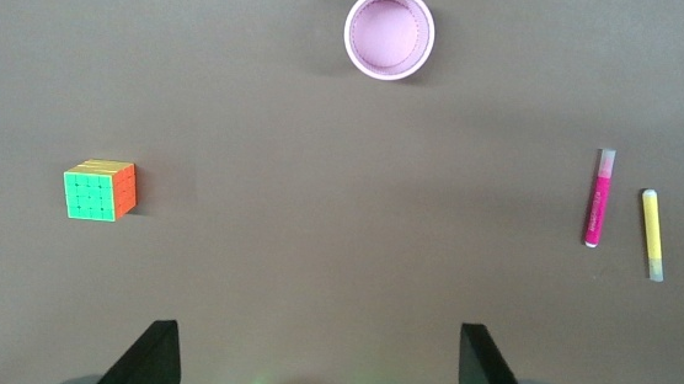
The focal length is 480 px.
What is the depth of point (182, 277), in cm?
66.5
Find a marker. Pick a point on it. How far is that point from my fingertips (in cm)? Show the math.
Where the fingertips would meet: pixel (319, 352), depth ~ 16.4 cm
Marker: pixel (607, 158), depth ~ 59.7 cm
Forward = object depth - fingertip depth = 59.7 - 16.4 = 43.3 cm
Right of the fingertips ~ 33.5 cm
Down from the fingertips ~ -8.0 cm
Total distance = sqrt(forward**2 + right**2 + down**2) = sqrt(43.3**2 + 33.5**2 + (-8.0)**2) = 55.3 cm
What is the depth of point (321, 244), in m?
0.645
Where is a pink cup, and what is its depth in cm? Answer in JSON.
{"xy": [388, 35], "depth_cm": 55.8}
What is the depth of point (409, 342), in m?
0.686
